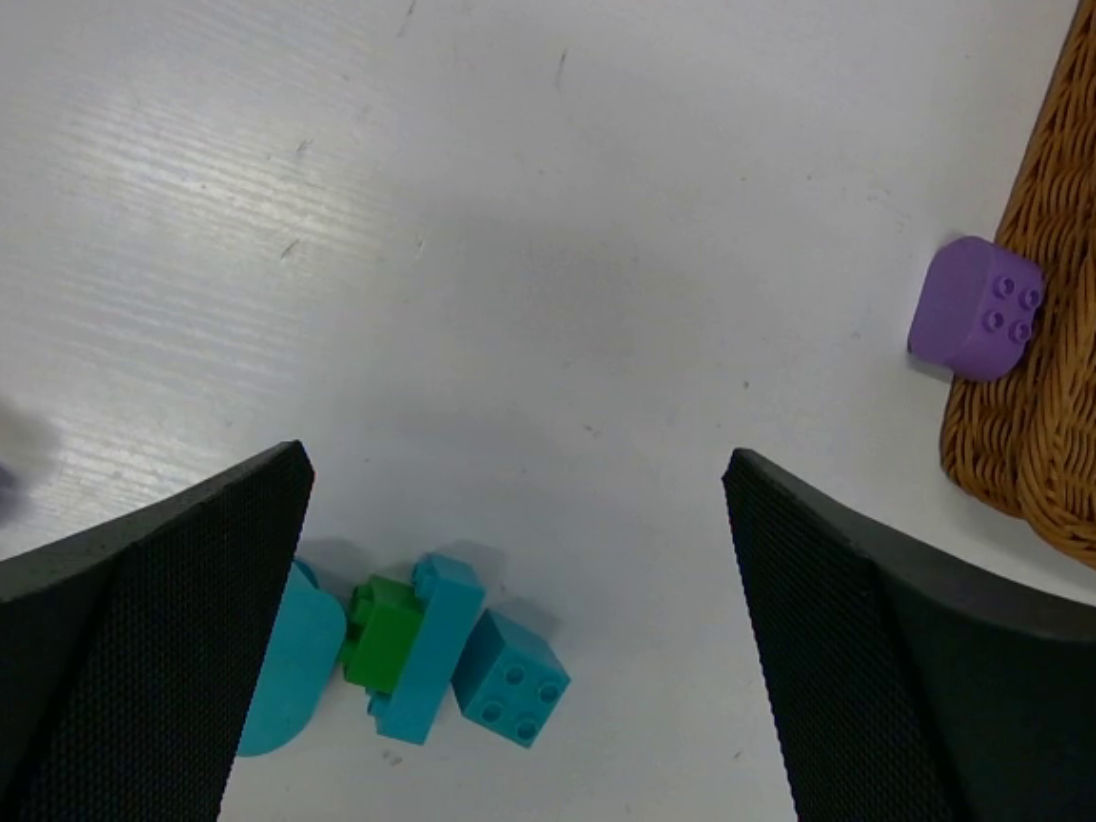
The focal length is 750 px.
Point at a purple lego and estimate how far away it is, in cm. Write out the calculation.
Location: (984, 293)
Edge pixels: (957, 373), (997, 246)
Size in the image = sqrt((997 - 957)^2 + (373 - 246)^2) = 133 px
Physical size ≈ 6.0 cm
Depth = focal length * physical size / size in the image = 750 * 6.0 / 133 = 33.8 cm
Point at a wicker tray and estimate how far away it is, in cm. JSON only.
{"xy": [1051, 442], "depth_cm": 31.4}
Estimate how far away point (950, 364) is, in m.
0.34
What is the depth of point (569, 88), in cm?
31.0
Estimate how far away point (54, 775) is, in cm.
7.5
